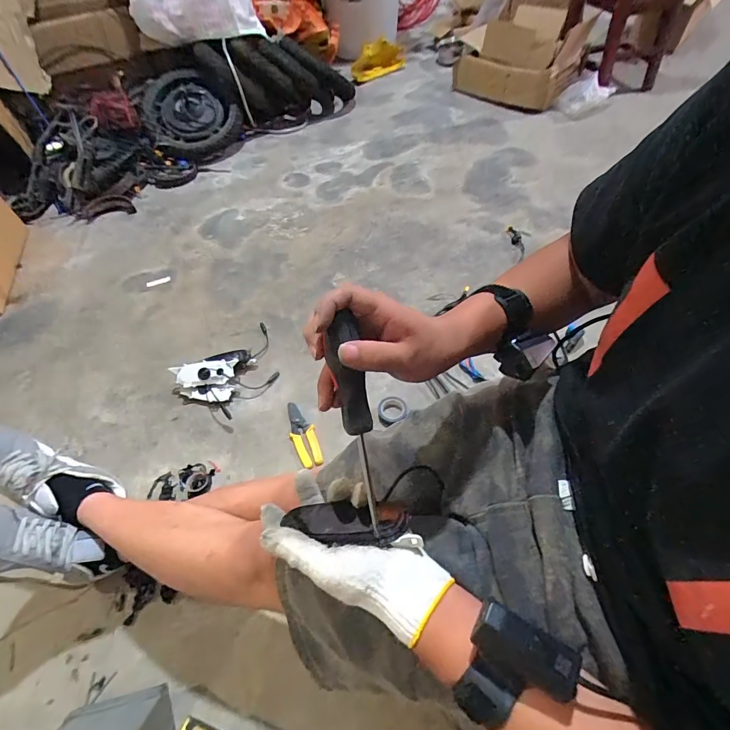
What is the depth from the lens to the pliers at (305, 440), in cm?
86.2
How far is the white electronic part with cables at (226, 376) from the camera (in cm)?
93.4
